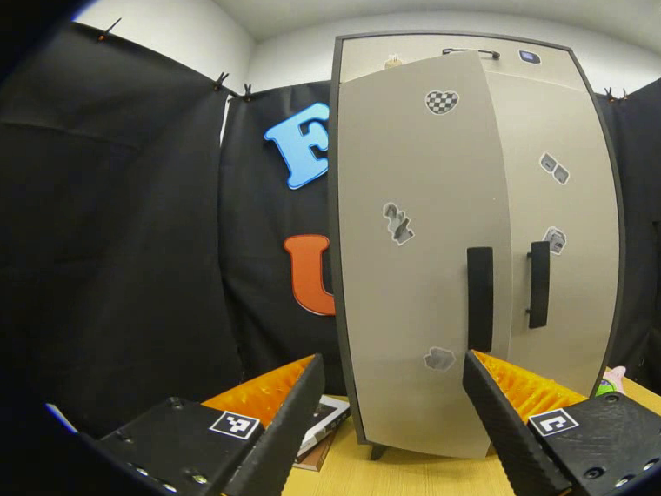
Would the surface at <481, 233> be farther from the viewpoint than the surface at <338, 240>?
no
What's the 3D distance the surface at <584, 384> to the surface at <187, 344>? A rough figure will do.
1060 mm
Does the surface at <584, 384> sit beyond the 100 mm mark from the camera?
yes
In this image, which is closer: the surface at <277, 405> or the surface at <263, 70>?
the surface at <277, 405>
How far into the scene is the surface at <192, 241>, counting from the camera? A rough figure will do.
857 mm
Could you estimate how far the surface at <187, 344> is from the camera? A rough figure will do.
769 mm
